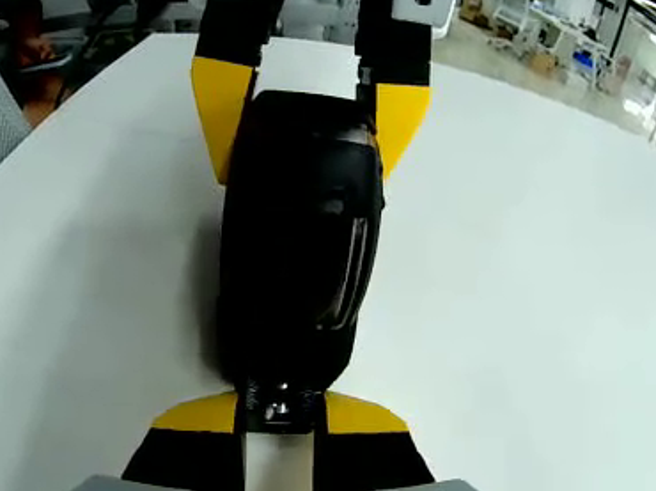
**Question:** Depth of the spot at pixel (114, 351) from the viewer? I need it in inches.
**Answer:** 5.1 in

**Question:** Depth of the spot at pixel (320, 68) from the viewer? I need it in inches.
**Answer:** 14.8 in

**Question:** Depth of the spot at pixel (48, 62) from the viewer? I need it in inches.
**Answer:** 28.1 in

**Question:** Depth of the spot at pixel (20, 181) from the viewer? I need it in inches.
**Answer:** 7.1 in

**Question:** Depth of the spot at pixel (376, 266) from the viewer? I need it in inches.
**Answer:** 7.4 in

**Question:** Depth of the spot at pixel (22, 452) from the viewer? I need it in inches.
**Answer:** 3.5 in

